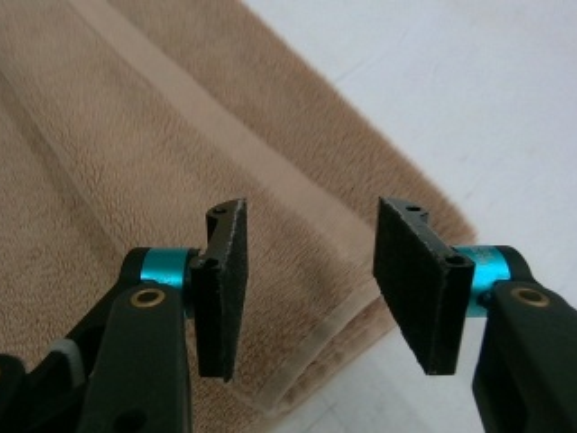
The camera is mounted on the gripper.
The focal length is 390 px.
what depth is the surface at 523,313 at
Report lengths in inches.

2.6 in

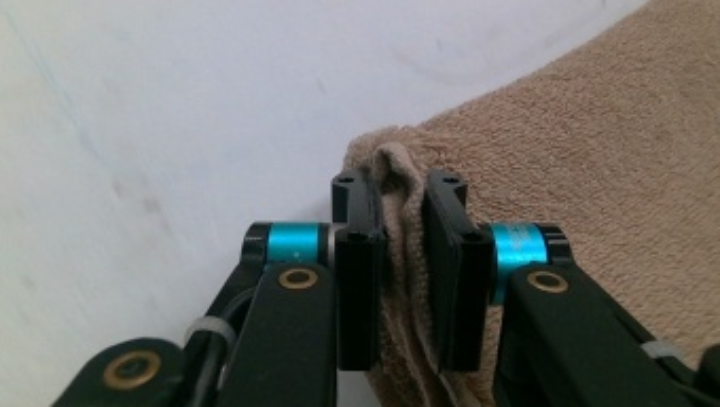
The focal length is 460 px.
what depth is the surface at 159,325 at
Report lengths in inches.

5.2 in

